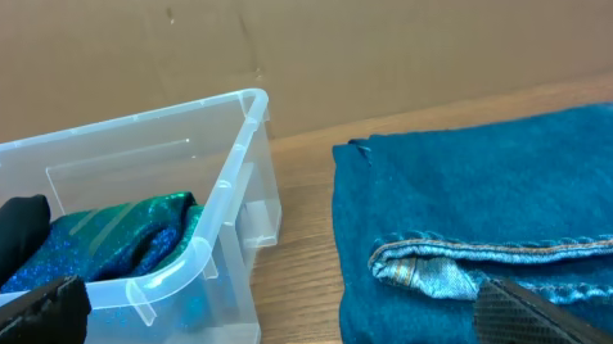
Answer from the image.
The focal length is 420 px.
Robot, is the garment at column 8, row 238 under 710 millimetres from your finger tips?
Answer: Yes.
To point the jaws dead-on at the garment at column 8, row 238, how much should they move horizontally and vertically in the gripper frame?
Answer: Left: 256 millimetres, then down: 168 millimetres.
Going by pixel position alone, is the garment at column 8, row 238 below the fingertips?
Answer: No.
